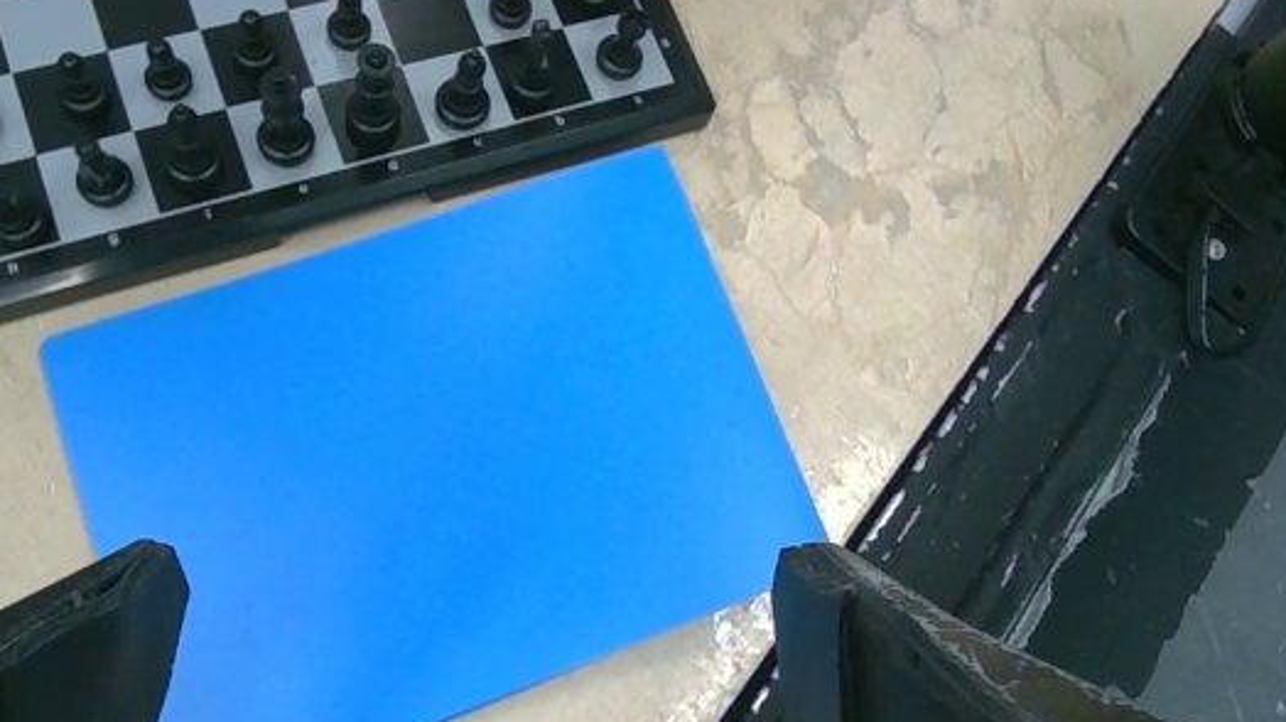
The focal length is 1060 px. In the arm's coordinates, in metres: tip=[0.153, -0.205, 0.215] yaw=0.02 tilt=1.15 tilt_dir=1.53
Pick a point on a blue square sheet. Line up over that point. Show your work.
Blue square sheet: at (433, 433)
Spot straight below the gripper: (420, 657)
Gap right in the picture ~ 0.000 m
Gap up in the picture ~ 0.072 m
Picture right, in the arm's axes = (cos(yaw), sin(yaw)) = (cos(0.02), sin(0.02)) = (1.000, 0.020)
Picture up, in the arm's axes = (-sin(yaw), cos(yaw)) = (-0.020, 1.000)
Move = gap right * picture right + gap up * picture up = 0.000 * (1.000, 0.020) + 0.072 * (-0.020, 1.000) = (-0.001, 0.072) m
Goal = tip + move = (0.153, -0.205) + (-0.001, 0.072) = (0.152, -0.133) m
Length of the move = sqrt((-0.001)**2 + 0.072**2) = 0.072 m
Lined up to begin with (within 0.02 m)? 0.072 >= 0.02, so no
